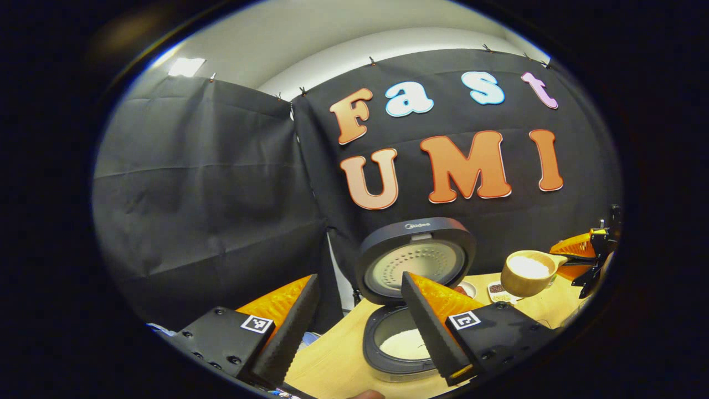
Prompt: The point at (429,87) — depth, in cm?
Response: About 60.7 centimetres.

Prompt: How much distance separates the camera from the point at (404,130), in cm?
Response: About 72.4 centimetres.

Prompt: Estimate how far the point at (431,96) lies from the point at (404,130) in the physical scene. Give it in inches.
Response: About 9.5 inches.

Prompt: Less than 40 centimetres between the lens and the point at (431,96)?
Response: No.

